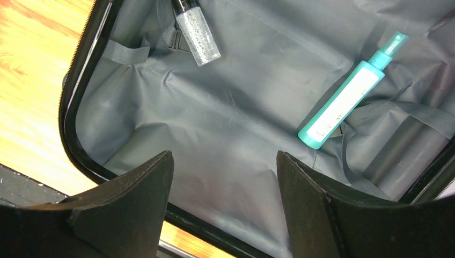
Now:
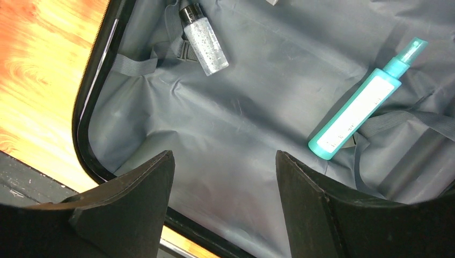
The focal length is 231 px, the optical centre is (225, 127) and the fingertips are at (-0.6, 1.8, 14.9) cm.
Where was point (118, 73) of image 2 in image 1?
[109, 60]
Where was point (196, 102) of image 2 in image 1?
[188, 94]
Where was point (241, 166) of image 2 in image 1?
[233, 157]
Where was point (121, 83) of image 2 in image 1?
[111, 72]
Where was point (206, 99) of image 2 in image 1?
[198, 90]
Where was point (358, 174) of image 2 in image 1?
[345, 162]
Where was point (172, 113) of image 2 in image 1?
[163, 105]
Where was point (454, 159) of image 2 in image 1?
[431, 143]
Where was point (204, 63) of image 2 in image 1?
[196, 53]
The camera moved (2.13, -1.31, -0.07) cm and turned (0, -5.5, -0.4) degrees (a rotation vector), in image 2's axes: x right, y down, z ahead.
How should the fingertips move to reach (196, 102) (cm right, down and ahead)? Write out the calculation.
Same point in image 1: (188, 94)
Lens distortion: small
With the camera's turn undone = (188, 94) rotated by (0, 5.5, 0.4) degrees = (211, 94)
Disparity in x = 211 - 196 = 15 px
Pixels from centre = 211 - 225 = -14 px
Depth = (focal length * move right - pixels from centre * move ahead) / disparity = (231 * 2.13 - (-14) * (-0.07)) / 15 = (492.03 - 0.98) / 15 = 491.05 / 15 = 32.7 cm
Right of the camera = (x - centre x) * depth / focal length = (196 - 225) * 32.7 / 231 = -4.1 cm
Down from the camera = (y - centre y) * depth / focal length = (102 - 127) * 32.7 / 231 = -3.5 cm
From the fingertips = (right, down, depth) - fingertips = (-4.1, -3.5, 32.7) - (-0.6, 1.8, 14.9) = (-3.5, -5.3, 17.8) cm
Would the fingertips close on that exact spot? no
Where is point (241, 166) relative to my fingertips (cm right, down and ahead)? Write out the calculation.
Same point in image 1: (233, 157)
Lens distortion: small
With the camera's turn undone = (233, 157) rotated by (0, 5.5, 0.4) degrees = (255, 157)
Disparity in x = 255 - 241 = 14 px
Pixels from centre = 255 - 225 = 30 px
Depth = (focal length * move right - pixels from centre * move ahead) / disparity = (231 * 2.13 - 30 * (-0.07)) / 14 = (492.03 - (-2.1)) / 14 = 494.13 / 14 = 35.3 cm
Right of the camera = (x - centre x) * depth / focal length = (241 - 225) * 35.3 / 231 = 2.4 cm
Down from the camera = (y - centre y) * depth / focal length = (166 - 127) * 35.3 / 231 = 6.0 cm
From the fingertips = (right, down, depth) - fingertips = (2.4, 6.0, 35.3) - (-0.6, 1.8, 14.9) = (3.0, 4.2, 20.4) cm
Would the fingertips close on that exact spot? no
